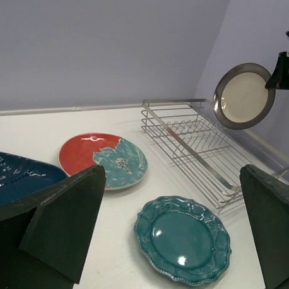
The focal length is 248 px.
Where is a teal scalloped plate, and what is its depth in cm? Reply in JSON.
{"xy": [182, 238], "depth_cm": 50.3}
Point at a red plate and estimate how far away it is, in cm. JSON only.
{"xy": [102, 159], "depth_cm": 61.3}
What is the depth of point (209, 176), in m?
0.723
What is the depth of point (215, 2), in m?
0.921
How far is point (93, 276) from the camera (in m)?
0.394
